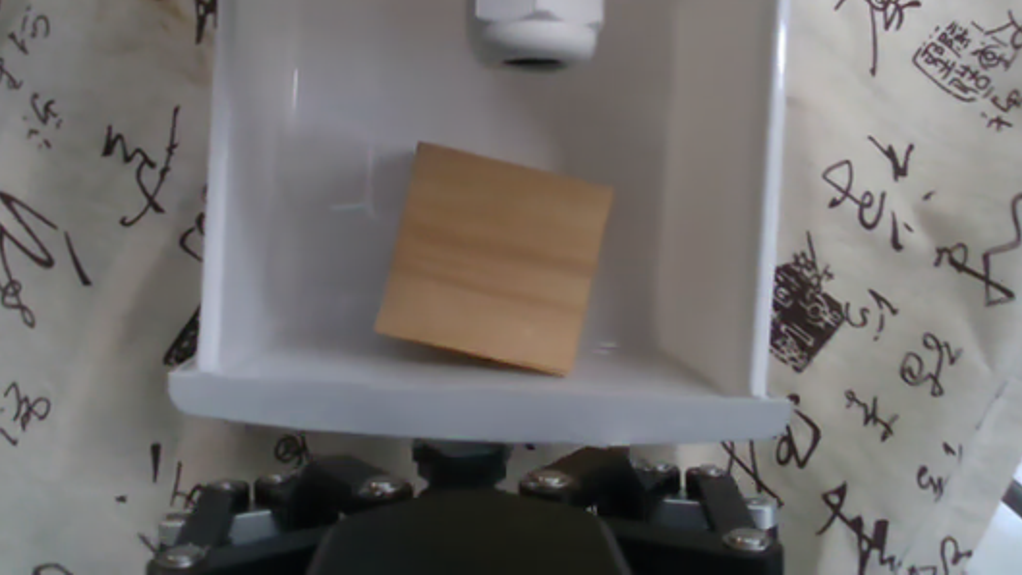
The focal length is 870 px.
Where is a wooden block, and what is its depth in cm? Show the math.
Pixel: (503, 220)
Endpoints: (398, 237), (590, 282)
Apparent span = √((590 − 398)² + (282 − 237)²) = 197 px
Physical span ≈ 5.9 cm
Depth = focal length × physical span / apparent span = 870 × 5.9 / 197 = 26.1 cm
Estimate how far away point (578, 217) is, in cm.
26.2
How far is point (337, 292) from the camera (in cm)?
32.0
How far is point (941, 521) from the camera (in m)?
0.334
